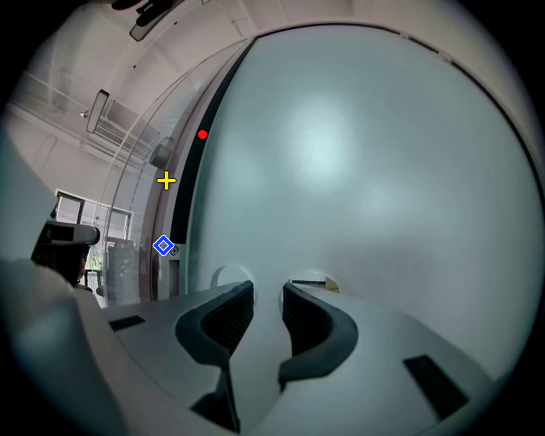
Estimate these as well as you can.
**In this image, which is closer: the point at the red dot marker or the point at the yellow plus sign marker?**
point at the yellow plus sign marker

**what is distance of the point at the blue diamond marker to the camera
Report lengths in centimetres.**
11.0

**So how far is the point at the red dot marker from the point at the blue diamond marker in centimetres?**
16.3

